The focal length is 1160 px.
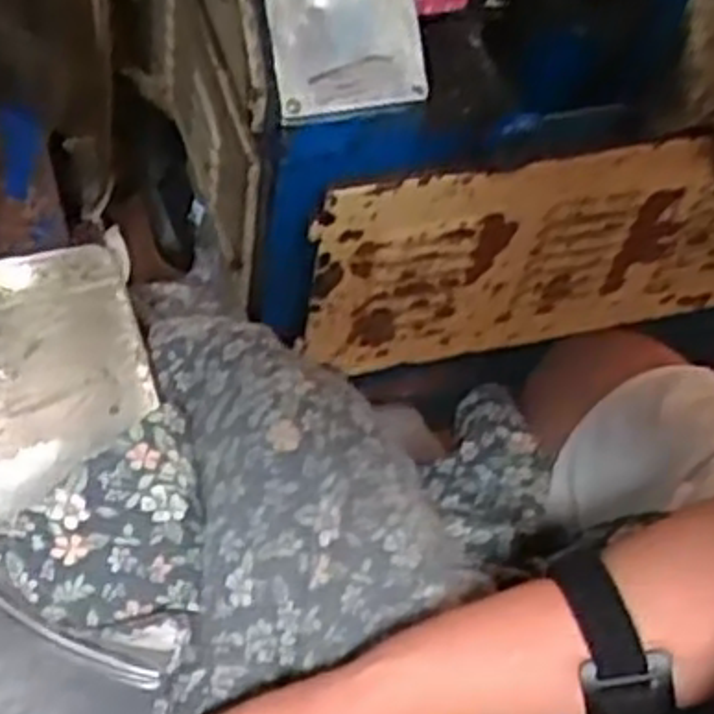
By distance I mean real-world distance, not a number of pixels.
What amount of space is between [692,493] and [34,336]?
388 millimetres

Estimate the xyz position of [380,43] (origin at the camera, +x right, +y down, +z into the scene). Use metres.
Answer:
(0.019, -0.261, 0.993)

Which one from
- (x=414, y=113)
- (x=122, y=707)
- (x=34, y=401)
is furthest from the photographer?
(x=414, y=113)

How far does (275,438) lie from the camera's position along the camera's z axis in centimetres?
58.7

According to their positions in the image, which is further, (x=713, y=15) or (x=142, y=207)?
(x=142, y=207)

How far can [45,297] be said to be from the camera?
2.206 ft

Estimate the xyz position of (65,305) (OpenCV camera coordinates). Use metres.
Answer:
(-0.171, -0.030, 0.672)

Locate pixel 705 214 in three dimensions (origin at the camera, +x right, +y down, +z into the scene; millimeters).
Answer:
(370, -150, 1277)

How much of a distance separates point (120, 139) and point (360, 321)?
33.7 cm

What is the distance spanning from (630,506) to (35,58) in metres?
0.50

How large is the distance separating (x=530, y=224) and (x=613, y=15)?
20.7 centimetres

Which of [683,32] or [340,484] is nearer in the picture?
[340,484]

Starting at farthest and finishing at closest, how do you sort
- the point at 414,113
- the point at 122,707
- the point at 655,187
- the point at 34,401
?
1. the point at 655,187
2. the point at 414,113
3. the point at 34,401
4. the point at 122,707

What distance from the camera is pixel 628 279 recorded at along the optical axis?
1.33 meters

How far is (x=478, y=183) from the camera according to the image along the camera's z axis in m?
1.12

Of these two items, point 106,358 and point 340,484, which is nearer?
point 340,484

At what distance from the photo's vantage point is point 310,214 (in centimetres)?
108.7

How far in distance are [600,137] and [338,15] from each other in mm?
295

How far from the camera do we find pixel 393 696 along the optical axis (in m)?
0.46

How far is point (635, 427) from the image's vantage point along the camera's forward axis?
0.71m

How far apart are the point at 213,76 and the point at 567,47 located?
0.34 meters

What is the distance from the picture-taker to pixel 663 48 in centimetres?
106.5

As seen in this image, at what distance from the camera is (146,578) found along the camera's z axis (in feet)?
1.85
